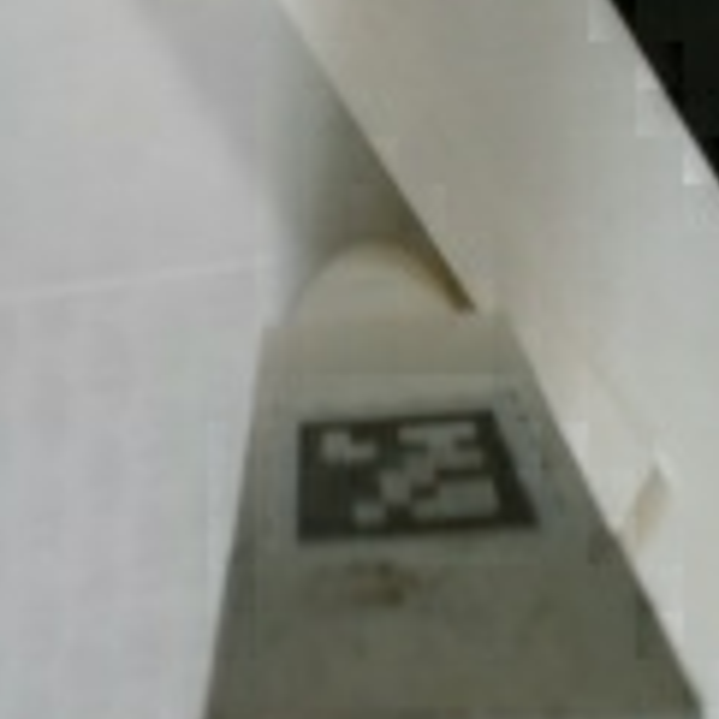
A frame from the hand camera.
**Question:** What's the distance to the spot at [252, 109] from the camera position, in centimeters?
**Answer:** 14.4 cm.

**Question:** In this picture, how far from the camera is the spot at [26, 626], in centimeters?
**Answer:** 15.2 cm.

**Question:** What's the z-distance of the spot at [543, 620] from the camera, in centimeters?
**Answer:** 7.1 cm.

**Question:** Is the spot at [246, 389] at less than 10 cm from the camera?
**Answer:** No.

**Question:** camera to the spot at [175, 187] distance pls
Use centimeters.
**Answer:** 14.5 cm.

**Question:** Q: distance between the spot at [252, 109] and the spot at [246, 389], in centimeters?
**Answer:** 2.5 cm.

